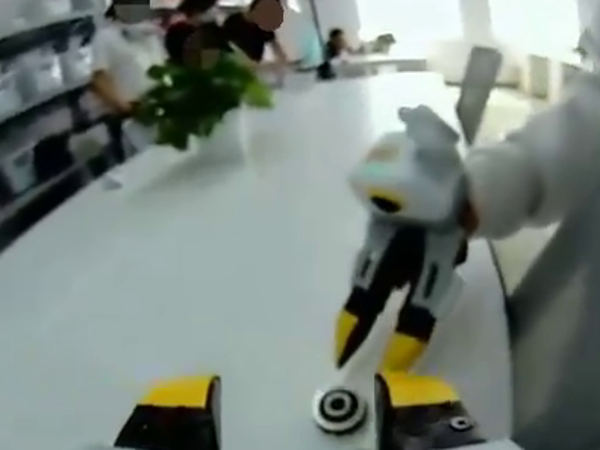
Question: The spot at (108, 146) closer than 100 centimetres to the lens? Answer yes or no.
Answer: no

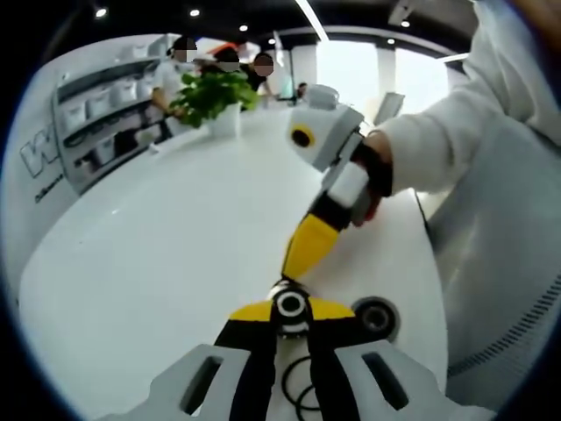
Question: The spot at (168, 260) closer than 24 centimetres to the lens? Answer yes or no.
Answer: yes

